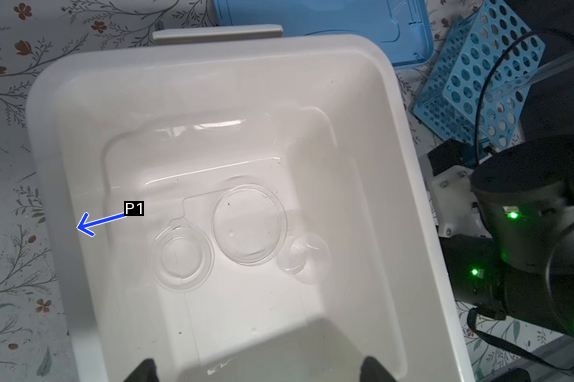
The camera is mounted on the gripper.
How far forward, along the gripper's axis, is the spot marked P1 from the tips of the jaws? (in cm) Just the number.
6.7

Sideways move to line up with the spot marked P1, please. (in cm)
left by 9.3

